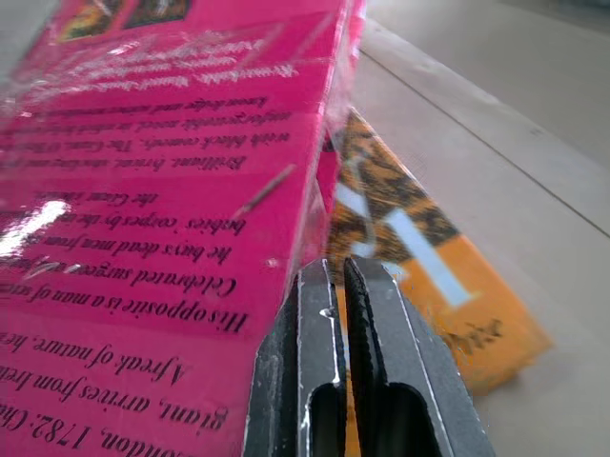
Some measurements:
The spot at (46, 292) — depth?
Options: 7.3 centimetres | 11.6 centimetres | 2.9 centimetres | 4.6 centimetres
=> 11.6 centimetres
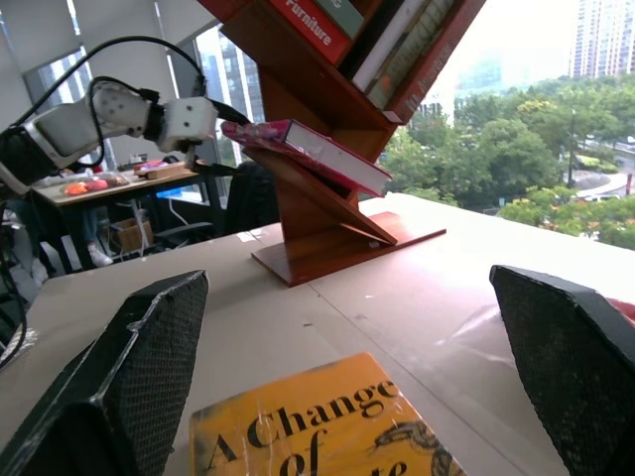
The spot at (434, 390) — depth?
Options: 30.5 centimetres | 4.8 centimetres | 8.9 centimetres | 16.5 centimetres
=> 30.5 centimetres
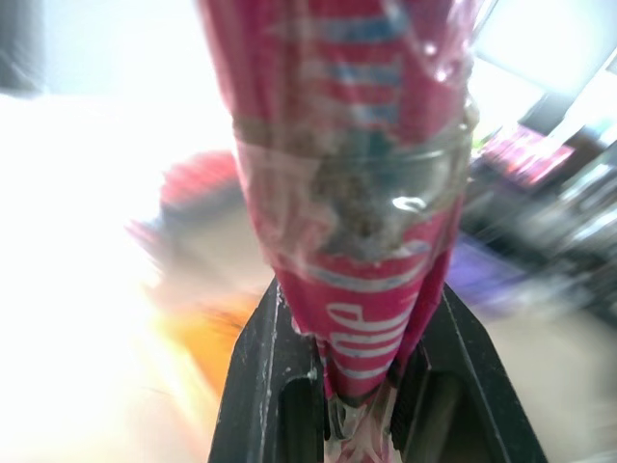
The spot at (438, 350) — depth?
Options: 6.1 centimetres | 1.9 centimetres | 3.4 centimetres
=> 6.1 centimetres
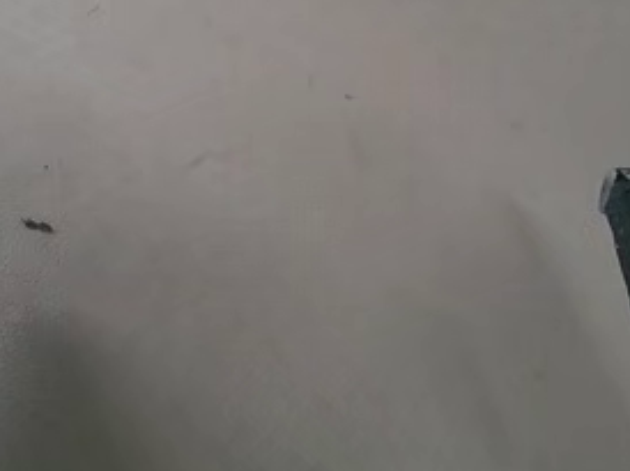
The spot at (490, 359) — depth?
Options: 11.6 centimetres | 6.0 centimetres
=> 11.6 centimetres
